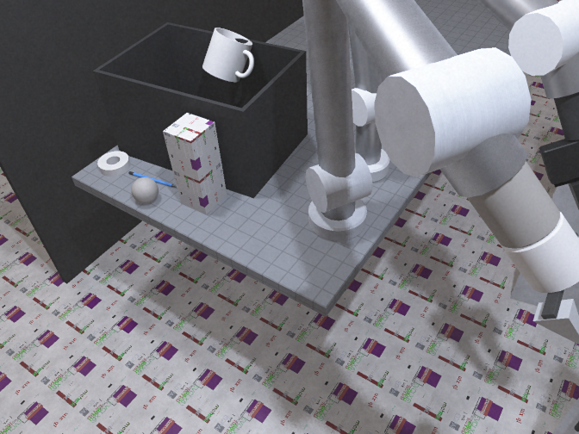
Along the camera's viewing axis, the point at [185, 306] is 1.67 metres out.
The box at pixel [196, 162] sits 0.99 metres from the camera.
As far as I can tell, the mug at pixel [227, 56] is 1.12 metres from the camera.
